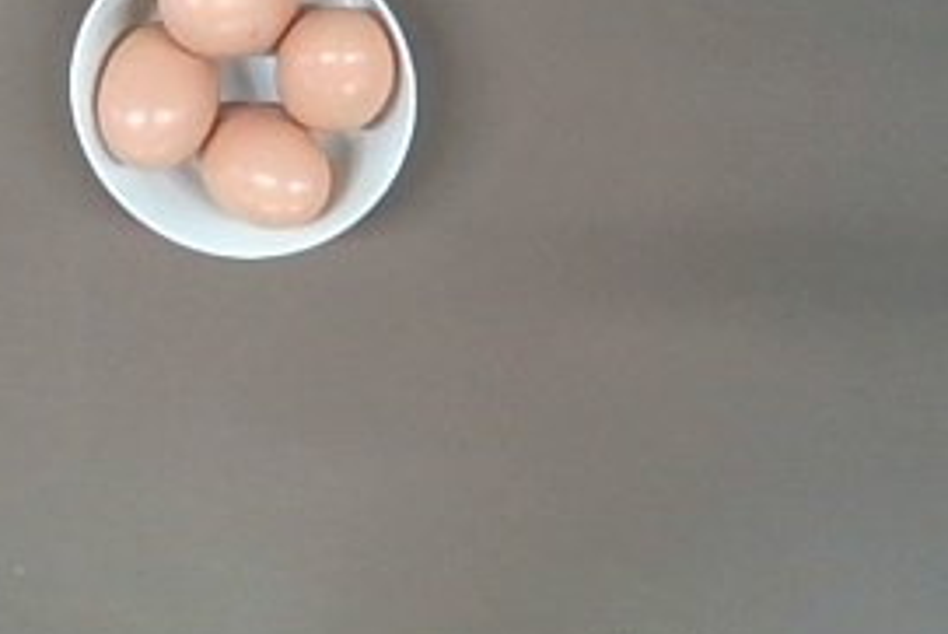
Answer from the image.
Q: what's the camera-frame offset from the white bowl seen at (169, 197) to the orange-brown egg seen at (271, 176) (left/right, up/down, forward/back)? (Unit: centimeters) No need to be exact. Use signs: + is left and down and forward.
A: (-4, -1, -2)
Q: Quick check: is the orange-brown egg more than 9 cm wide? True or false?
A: false
